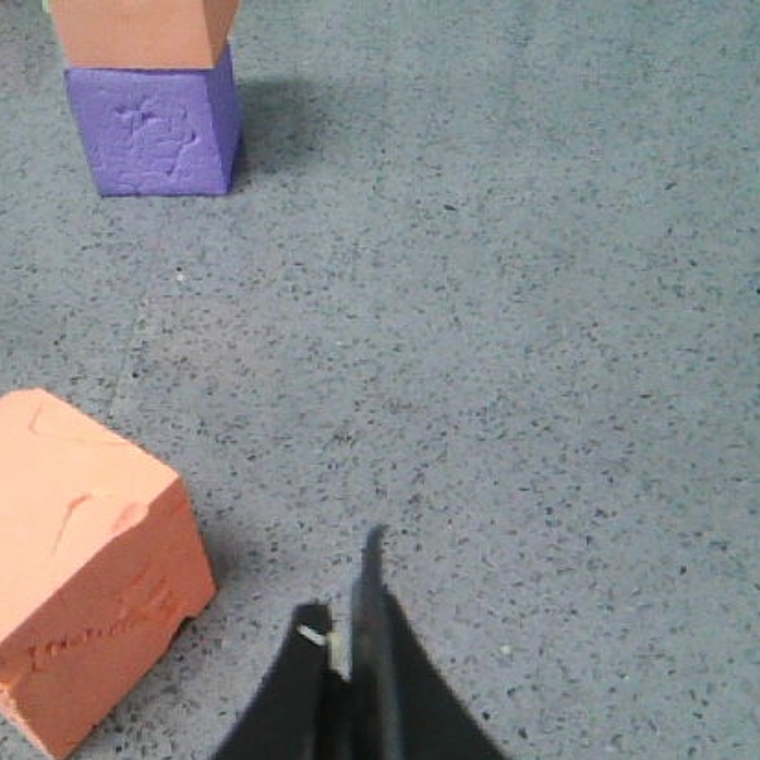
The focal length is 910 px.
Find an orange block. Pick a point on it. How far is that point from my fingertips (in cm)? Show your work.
Where the fingertips would meet: at (354, 670), depth ≈ 11.7 cm
Orange block: at (150, 35), depth ≈ 35.2 cm
Ahead = object depth − fingertip depth = 35.2 − 11.7 = 23.5 cm
Right of the fingertips ≈ -7.3 cm
Down from the fingertips ≈ -18.0 cm
Total distance = √(ahead² + right² + down²) = √(23.5² + (-7.3)² + (-18.0)²) = 30.5 cm
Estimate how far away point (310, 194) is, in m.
0.403
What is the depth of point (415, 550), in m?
0.277
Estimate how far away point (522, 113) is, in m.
0.435
